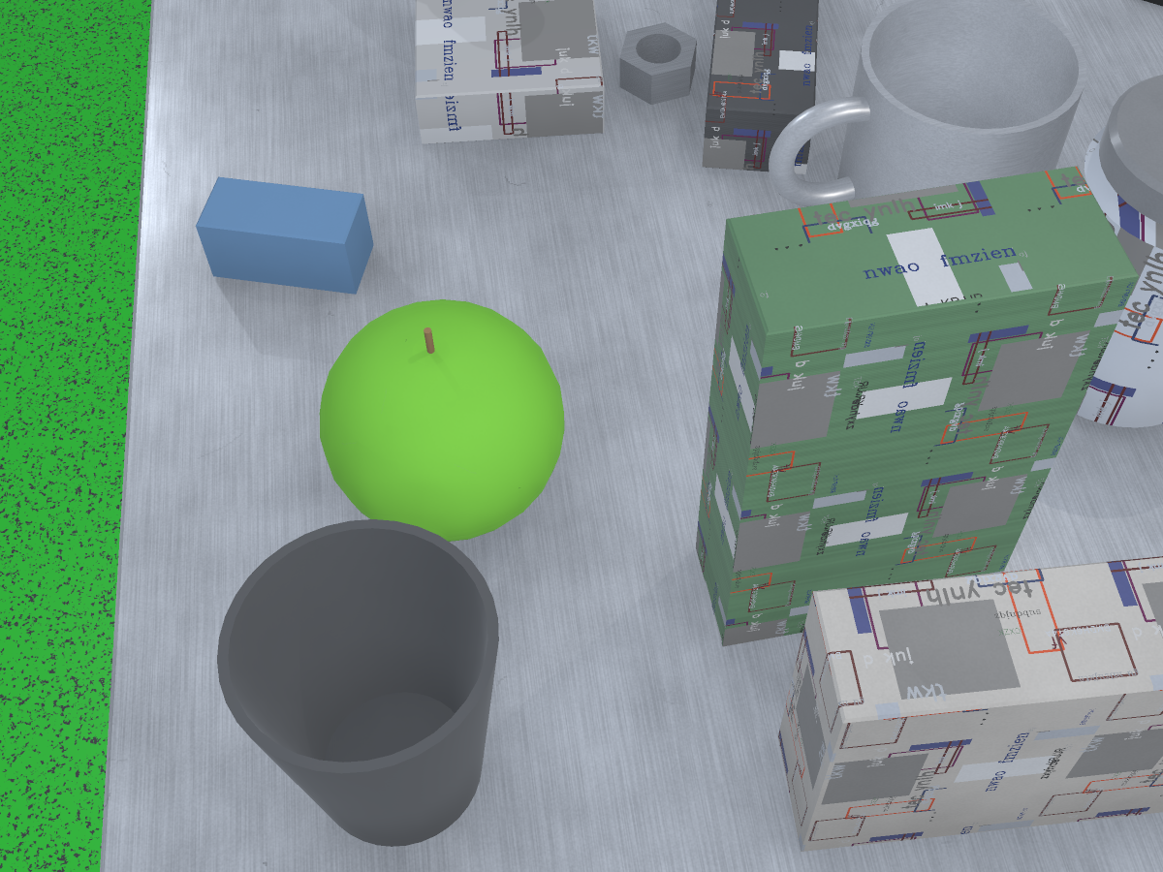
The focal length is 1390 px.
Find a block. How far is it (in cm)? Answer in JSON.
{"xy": [286, 234], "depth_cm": 54.5}
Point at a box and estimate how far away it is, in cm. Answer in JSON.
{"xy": [507, 69], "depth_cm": 60.4}
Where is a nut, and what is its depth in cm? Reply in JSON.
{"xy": [657, 63], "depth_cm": 64.6}
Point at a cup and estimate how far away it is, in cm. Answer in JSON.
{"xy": [367, 674], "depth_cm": 45.0}
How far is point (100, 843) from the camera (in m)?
1.188
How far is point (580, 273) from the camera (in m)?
0.572
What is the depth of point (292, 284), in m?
0.568
